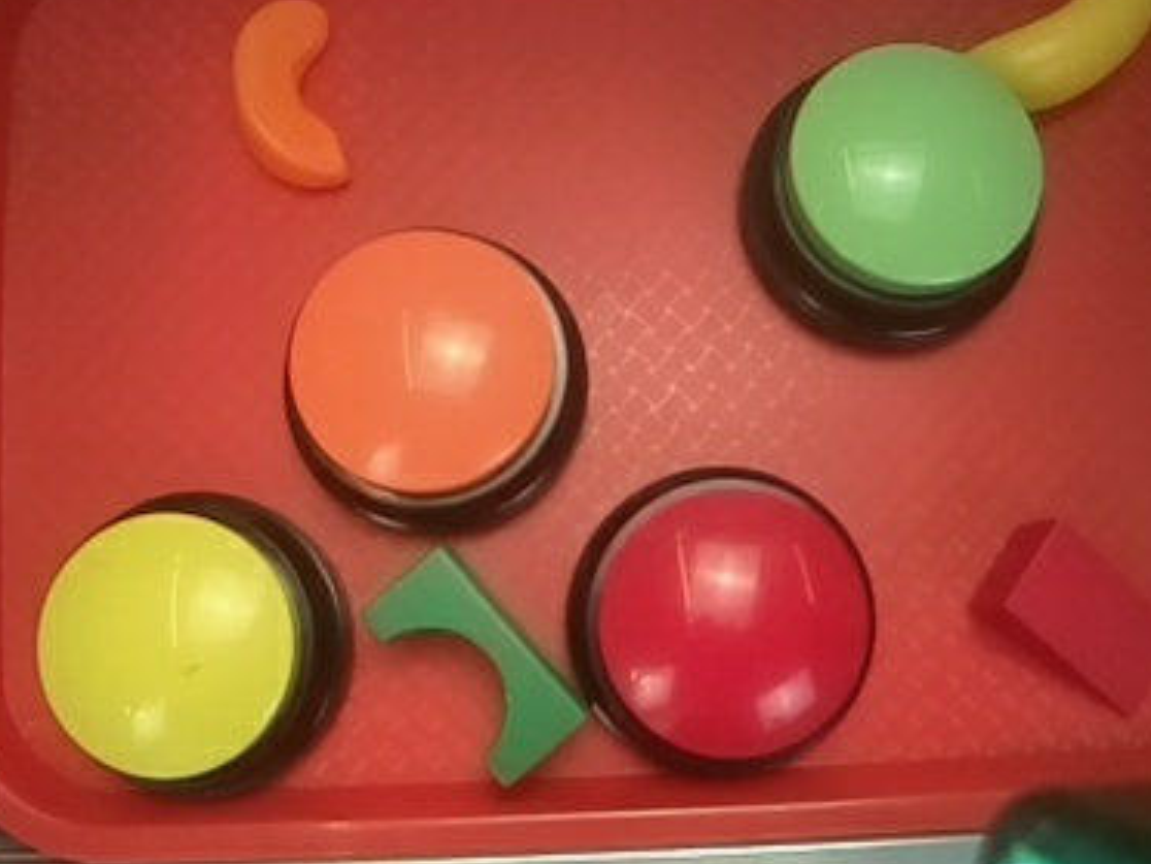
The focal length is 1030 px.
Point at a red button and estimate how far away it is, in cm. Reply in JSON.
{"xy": [731, 614], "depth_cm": 27.0}
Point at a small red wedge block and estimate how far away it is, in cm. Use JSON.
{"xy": [1078, 614], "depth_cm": 29.3}
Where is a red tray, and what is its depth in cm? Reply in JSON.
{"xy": [617, 1], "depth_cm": 31.3}
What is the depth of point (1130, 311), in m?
0.31
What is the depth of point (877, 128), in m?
0.28
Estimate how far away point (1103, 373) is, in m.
0.31
